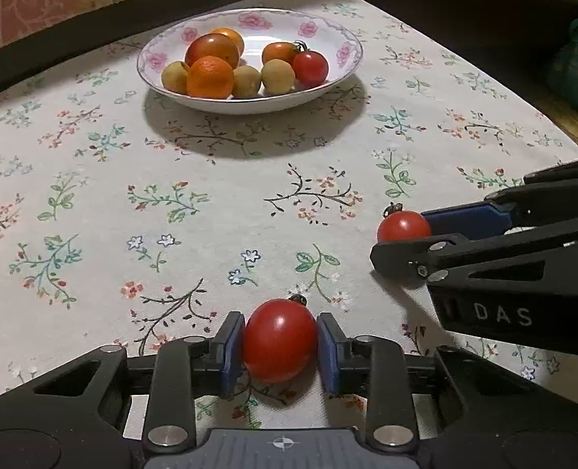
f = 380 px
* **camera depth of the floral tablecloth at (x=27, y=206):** 21.3 cm.
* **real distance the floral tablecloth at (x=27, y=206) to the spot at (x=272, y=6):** 35.8 cm.
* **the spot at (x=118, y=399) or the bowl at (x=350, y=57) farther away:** The bowl at (x=350, y=57).
